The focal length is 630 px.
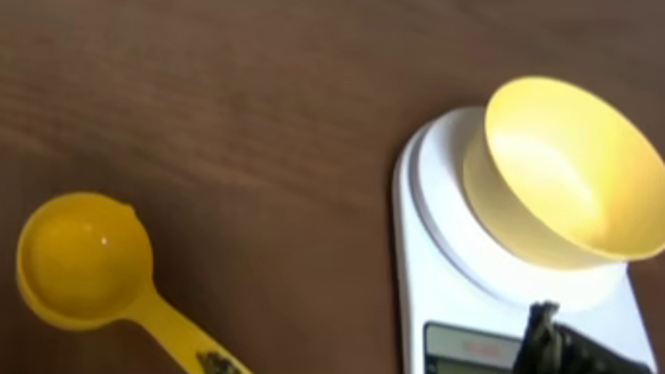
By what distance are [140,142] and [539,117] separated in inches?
9.68

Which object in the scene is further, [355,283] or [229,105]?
[229,105]

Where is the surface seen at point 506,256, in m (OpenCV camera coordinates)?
(0.095, 0.038, 0.381)

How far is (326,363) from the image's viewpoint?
342mm

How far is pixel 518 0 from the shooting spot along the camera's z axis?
24.10 inches

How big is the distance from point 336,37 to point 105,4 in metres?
0.176

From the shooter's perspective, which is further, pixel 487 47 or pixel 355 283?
pixel 487 47

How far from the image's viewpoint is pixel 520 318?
37.8cm

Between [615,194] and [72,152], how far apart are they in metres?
0.324

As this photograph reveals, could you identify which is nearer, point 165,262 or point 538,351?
point 538,351

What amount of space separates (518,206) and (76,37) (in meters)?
0.287

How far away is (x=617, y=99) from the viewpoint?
57.9cm

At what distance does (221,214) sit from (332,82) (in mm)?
146

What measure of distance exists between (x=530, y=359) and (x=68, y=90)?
0.337m

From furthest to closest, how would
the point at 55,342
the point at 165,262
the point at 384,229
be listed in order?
the point at 384,229, the point at 165,262, the point at 55,342

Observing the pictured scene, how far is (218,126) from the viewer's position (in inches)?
15.64

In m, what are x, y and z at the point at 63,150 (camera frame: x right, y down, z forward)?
(-0.155, -0.021, 0.344)

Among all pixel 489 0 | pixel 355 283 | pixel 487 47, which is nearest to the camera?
pixel 355 283

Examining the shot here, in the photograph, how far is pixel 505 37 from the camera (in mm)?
569

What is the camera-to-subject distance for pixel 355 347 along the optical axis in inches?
13.93

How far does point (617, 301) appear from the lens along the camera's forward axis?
0.414 meters

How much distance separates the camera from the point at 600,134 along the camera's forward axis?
0.414m

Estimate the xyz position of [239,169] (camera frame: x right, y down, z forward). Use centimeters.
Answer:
(-5.8, -1.1, 38.6)
